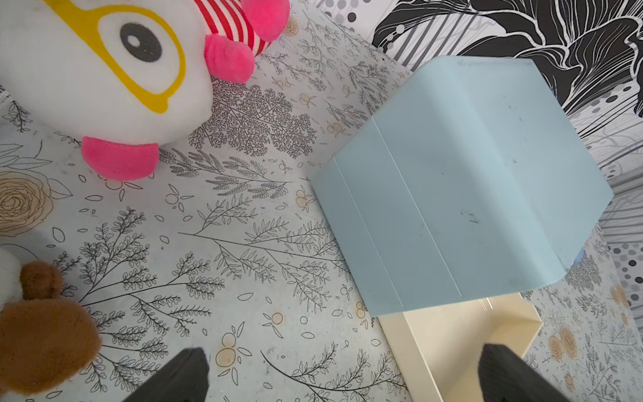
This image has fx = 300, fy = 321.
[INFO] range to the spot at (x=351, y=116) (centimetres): 36
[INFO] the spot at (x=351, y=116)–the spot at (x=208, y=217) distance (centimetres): 21
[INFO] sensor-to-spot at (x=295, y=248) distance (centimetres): 27
